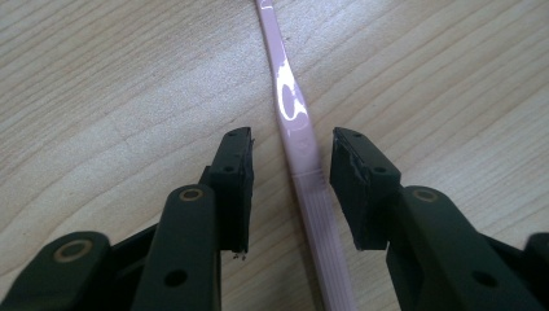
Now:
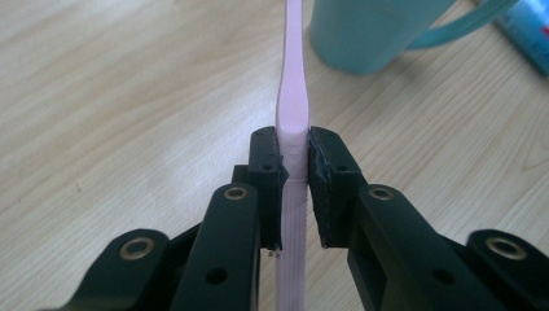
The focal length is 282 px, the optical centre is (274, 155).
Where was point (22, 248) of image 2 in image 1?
out of view
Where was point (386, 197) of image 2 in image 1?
on the gripper
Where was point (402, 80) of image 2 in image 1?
out of view
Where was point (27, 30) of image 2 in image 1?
out of view
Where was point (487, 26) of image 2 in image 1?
out of view
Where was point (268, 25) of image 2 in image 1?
out of view
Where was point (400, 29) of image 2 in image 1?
out of view
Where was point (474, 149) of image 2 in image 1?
out of view
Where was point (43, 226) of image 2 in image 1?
out of view
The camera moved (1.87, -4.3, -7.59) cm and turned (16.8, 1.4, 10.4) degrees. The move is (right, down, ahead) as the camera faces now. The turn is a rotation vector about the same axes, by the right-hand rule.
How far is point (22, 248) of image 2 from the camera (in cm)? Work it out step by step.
Same point in image 1: out of view, so can't triangulate
Estimated depth ≈ 17.6 cm
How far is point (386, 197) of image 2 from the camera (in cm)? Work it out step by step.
Same point in image 1: it moves with the camera, so can't triangulate
Estimated depth ≈ 7.4 cm
